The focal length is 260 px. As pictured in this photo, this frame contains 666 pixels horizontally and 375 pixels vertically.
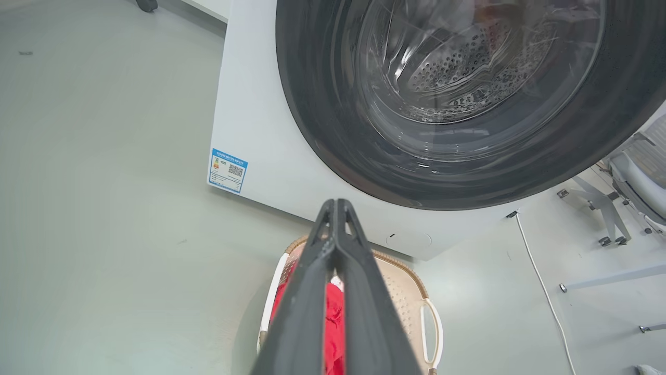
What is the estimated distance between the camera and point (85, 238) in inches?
16.00

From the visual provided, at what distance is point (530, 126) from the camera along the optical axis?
385 millimetres

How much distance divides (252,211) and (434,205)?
39.7 centimetres

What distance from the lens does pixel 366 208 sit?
57.9 cm

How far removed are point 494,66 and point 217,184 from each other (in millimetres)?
570

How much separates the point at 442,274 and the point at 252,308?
60.9cm

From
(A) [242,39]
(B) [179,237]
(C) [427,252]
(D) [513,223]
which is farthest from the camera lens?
(D) [513,223]

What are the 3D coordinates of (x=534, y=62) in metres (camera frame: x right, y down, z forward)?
(0.281, -0.193, 0.345)

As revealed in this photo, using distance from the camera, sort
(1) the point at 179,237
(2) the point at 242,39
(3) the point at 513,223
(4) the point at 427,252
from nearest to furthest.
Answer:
(2) the point at 242,39 < (1) the point at 179,237 < (4) the point at 427,252 < (3) the point at 513,223

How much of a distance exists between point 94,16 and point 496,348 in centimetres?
150.8

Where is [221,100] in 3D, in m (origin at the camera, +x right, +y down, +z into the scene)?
(-0.190, -0.167, 0.425)

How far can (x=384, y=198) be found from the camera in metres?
0.496

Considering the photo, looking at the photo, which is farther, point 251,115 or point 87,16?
point 87,16

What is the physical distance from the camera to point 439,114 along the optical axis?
0.427 meters

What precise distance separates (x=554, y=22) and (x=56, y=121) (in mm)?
845

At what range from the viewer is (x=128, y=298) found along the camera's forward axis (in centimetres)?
39.4

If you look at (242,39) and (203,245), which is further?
(203,245)

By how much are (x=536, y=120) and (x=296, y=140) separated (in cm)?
38.5

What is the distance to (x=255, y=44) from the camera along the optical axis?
0.346 m

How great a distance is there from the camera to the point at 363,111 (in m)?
0.402

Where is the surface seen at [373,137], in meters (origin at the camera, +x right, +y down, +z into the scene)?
(0.065, -0.103, 0.422)

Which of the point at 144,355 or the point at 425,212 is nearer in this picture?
the point at 144,355

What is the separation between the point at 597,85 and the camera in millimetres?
315
